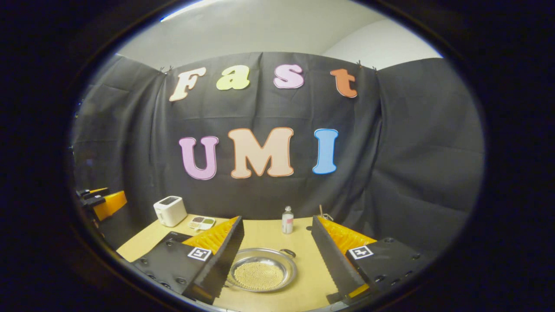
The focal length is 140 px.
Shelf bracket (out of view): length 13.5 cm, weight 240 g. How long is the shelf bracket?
13.5 cm
Can you estimate how far the little bottle at (287, 220) is from the wooden table at (269, 232)?
Straight line: 15.6 cm.
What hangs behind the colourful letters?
A black curtain
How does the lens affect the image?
It gives a circular fisheye view with black corners.
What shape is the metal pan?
Round
